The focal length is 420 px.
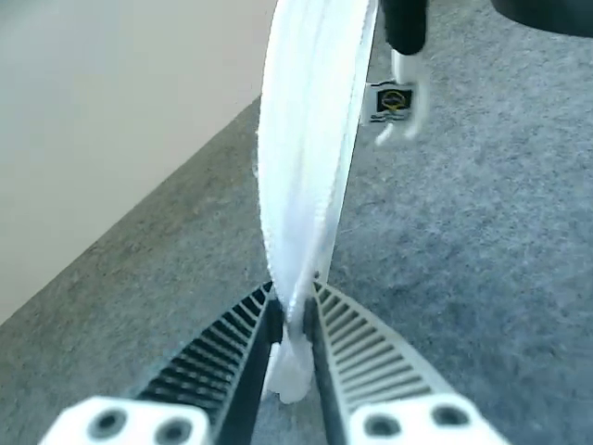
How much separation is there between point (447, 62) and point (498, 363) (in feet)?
0.97

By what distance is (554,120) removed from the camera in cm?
30.6

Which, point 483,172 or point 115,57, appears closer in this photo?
point 483,172

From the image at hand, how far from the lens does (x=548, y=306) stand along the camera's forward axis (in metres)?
0.23

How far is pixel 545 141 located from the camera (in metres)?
0.30

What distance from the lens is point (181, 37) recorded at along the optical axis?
17.07 inches

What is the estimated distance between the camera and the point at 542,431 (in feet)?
0.64

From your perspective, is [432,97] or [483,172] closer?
[483,172]

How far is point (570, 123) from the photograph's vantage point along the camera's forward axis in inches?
11.73

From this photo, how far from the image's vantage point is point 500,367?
0.716ft

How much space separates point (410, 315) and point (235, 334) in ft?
0.58

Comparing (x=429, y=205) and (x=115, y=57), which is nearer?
(x=429, y=205)

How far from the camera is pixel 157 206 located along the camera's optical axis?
1.526 feet

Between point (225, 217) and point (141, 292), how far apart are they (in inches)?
4.01

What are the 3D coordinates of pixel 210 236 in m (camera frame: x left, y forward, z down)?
(0.077, 0.390, 0.018)

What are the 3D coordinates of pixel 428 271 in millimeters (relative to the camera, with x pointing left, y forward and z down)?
(-86, 270, 34)

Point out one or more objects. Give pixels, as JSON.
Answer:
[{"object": "pouch", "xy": [310, 139]}]

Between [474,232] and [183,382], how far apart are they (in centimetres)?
23.6
